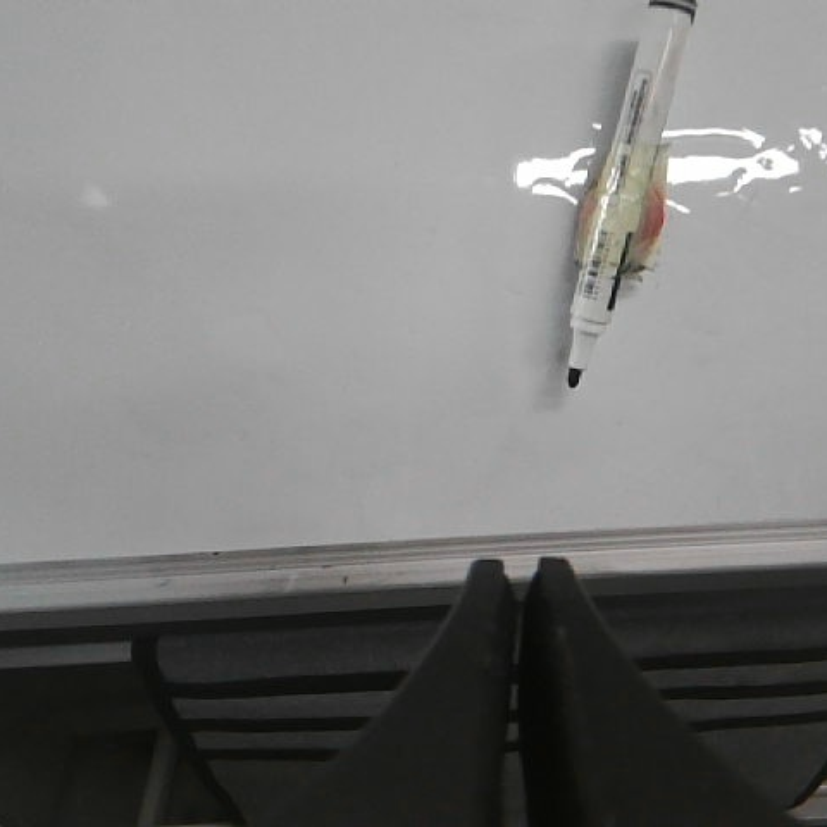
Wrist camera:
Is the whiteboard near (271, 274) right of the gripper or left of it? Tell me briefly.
Going by the photo, left.
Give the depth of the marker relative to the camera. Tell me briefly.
Approximately 27.7 cm.
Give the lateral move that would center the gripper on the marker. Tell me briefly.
3.8 cm right or so.
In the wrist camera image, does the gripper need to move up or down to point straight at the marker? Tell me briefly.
Up, in the camera frame.
